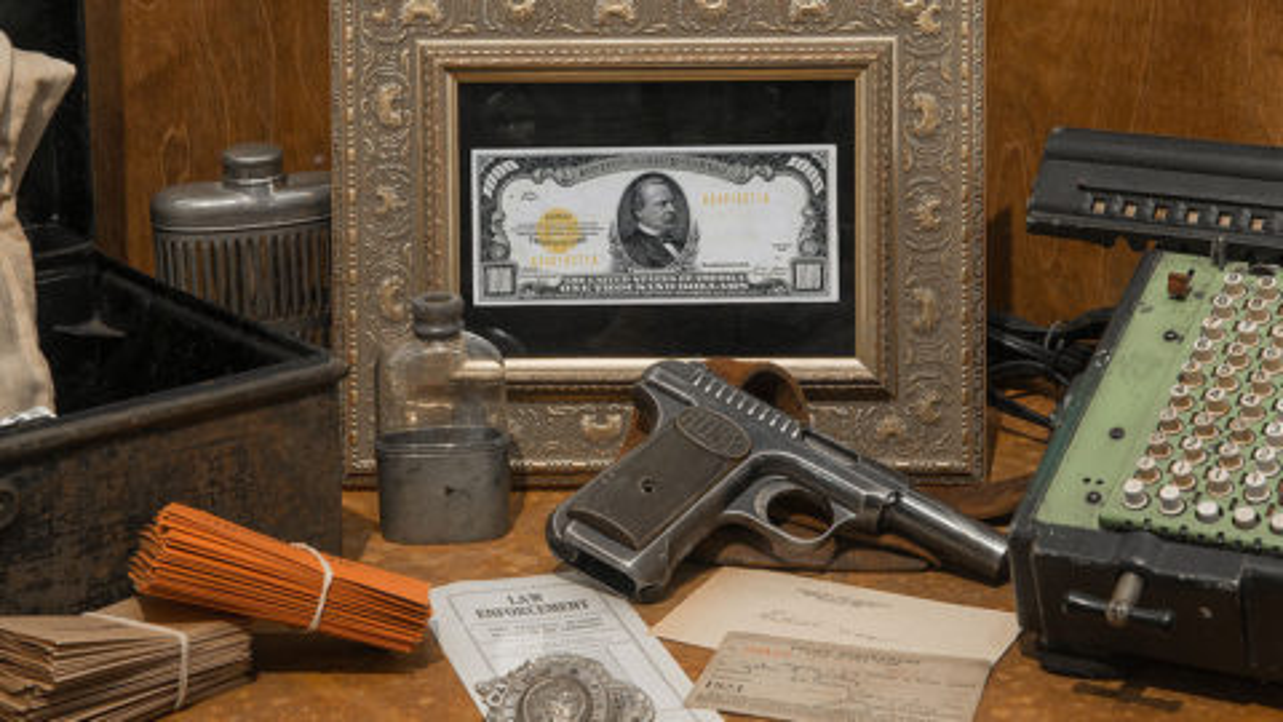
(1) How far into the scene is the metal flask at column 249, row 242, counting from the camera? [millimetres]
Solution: 1441 mm
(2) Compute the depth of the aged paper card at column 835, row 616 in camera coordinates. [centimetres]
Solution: 129.8 cm
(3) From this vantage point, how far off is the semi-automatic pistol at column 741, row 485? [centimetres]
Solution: 134.5 cm
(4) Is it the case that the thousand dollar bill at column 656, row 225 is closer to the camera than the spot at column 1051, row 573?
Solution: no
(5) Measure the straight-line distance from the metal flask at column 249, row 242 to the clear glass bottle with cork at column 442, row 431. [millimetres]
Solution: 144 mm
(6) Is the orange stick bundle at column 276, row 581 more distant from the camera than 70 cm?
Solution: yes
